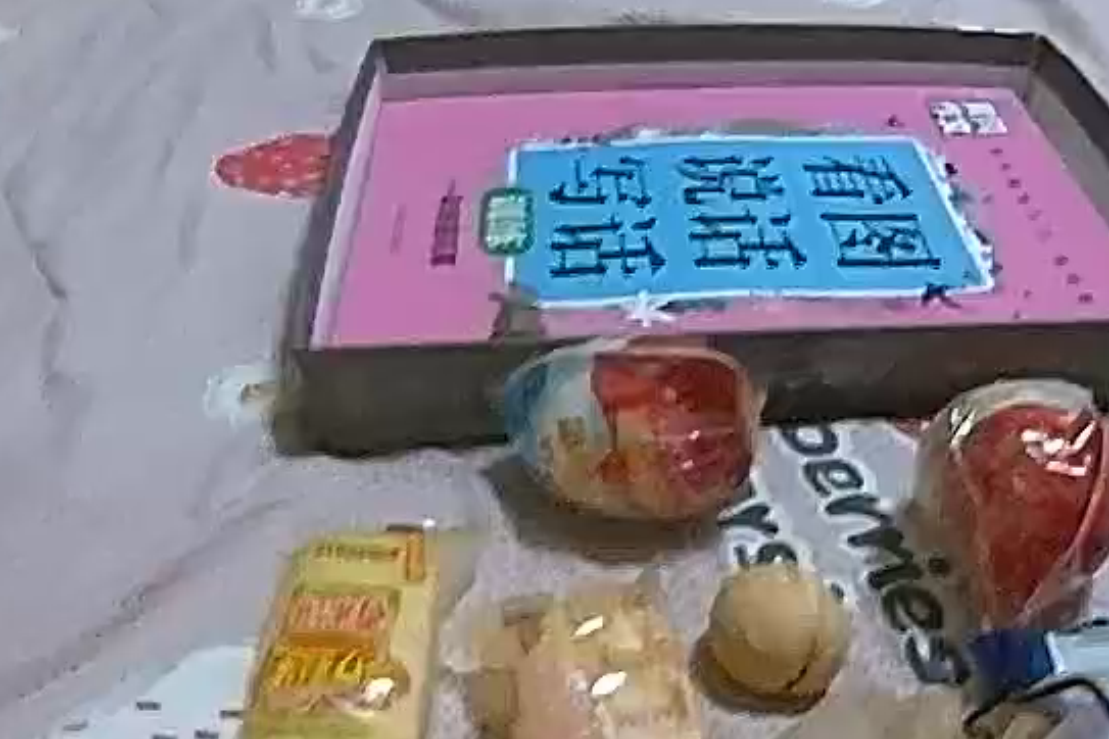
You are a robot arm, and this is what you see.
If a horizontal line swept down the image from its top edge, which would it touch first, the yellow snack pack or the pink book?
the pink book
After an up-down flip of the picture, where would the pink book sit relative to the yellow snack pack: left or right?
right
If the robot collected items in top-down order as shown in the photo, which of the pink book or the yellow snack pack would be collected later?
the yellow snack pack
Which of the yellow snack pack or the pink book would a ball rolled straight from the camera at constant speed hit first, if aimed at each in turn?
the yellow snack pack
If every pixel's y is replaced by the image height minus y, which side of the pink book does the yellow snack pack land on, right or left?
left
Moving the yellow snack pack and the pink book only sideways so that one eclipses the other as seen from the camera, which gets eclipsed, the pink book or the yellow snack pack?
the pink book
